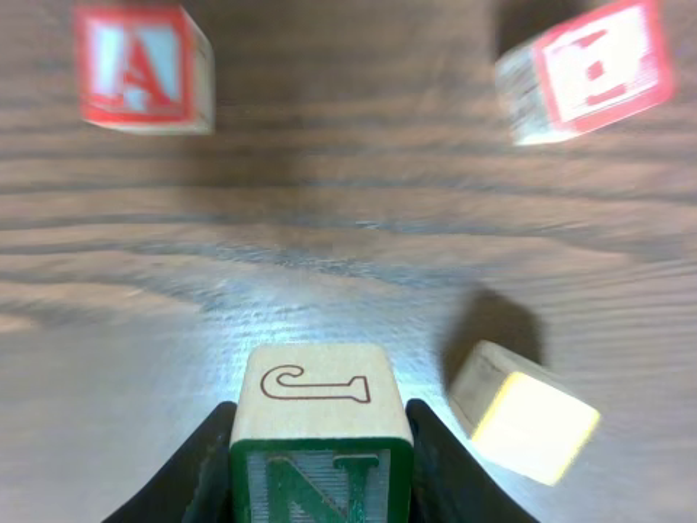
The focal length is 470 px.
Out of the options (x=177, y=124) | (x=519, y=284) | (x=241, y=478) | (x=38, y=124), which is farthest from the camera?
(x=519, y=284)

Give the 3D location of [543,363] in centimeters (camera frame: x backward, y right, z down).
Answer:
(-18.7, 7.5, 3.9)

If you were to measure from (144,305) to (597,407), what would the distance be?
18.0 centimetres

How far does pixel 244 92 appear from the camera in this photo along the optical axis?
0.513ft

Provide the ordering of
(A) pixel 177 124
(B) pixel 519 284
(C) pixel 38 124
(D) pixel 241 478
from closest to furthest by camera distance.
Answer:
(D) pixel 241 478 → (A) pixel 177 124 → (C) pixel 38 124 → (B) pixel 519 284

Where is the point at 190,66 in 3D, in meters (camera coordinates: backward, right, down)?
(-0.126, -0.043, -0.053)

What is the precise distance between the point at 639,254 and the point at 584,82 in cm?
7.9

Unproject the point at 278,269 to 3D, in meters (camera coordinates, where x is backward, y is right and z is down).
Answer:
(-0.170, -0.026, 0.003)

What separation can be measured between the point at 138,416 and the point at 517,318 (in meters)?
0.15

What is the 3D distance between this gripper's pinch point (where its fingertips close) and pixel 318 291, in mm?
81

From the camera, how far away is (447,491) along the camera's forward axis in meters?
0.06

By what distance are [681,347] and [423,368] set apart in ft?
0.33

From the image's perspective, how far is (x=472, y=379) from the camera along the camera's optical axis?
0.17 metres

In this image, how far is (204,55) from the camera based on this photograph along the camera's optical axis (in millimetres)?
139

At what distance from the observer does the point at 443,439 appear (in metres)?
0.08

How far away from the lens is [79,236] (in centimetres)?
16.0

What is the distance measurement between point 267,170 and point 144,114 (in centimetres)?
4.7

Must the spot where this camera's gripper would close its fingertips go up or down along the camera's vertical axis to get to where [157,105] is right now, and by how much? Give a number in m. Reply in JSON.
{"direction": "up", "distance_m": 0.077}

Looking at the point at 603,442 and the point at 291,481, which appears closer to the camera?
the point at 291,481

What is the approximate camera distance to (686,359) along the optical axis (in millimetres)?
193

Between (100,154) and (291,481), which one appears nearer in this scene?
(291,481)

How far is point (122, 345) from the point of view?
0.555ft

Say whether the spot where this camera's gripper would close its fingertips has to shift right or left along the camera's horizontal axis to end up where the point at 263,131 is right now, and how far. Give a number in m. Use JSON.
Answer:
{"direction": "left", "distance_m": 0.021}

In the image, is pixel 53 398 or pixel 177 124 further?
pixel 53 398

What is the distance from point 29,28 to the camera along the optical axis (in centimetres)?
14.5

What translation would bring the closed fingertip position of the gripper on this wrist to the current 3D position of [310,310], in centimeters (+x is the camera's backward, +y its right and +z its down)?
(-7.9, -0.6, -1.6)

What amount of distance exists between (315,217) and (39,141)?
9.8 centimetres
